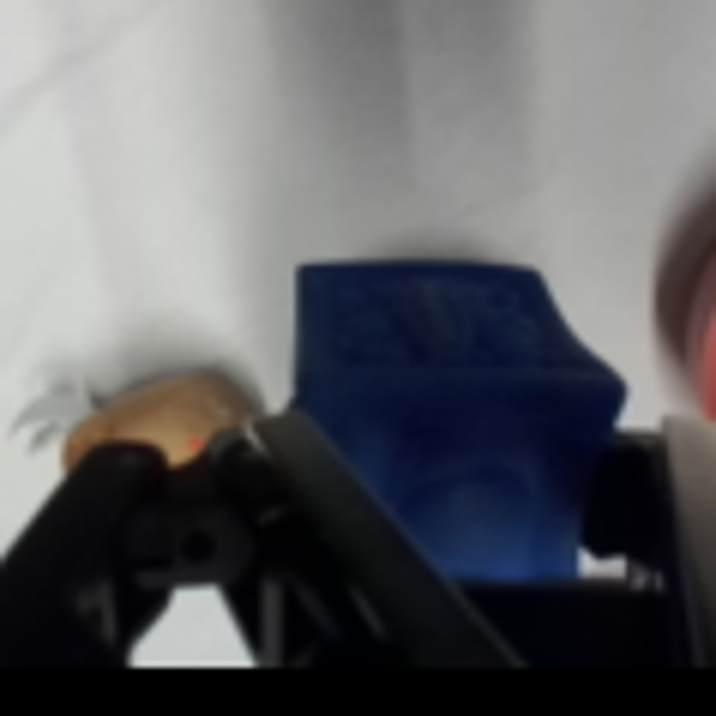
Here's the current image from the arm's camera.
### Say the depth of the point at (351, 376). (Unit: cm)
12.0

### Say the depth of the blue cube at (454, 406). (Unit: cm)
12.2

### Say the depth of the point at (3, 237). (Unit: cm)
36.8

